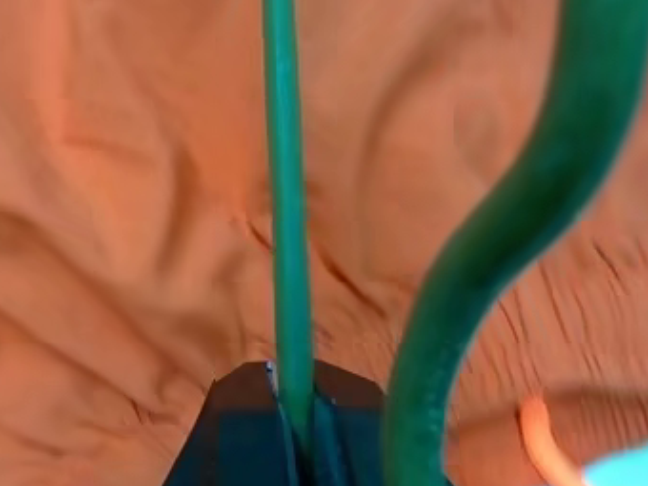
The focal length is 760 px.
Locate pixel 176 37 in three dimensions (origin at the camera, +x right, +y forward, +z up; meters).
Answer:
(-0.031, 0.161, 0.044)

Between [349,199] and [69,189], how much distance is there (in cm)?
5.5

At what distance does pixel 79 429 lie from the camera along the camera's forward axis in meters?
0.128

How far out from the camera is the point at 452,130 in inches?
6.40

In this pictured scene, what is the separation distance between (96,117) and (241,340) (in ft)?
0.176

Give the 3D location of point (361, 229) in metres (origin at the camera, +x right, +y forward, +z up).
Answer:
(0.007, 0.153, 0.002)

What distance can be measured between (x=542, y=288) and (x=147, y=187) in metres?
0.079

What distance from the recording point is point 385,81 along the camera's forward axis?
16.3 cm

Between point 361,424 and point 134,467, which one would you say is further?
point 134,467

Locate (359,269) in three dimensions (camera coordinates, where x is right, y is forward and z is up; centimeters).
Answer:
(0.7, 15.0, -0.5)

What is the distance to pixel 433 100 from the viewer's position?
164 millimetres

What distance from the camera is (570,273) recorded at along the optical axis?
155 mm

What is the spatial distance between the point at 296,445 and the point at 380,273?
0.077 metres

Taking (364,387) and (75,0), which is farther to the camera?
(75,0)

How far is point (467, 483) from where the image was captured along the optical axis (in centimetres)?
14.8

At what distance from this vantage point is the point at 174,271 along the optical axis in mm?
137

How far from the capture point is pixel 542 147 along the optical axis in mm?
60

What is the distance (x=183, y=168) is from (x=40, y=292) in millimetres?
37

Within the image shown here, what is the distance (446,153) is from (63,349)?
8.6 centimetres

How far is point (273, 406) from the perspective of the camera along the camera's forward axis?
2.97 inches

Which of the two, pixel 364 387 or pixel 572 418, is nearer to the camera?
pixel 364 387
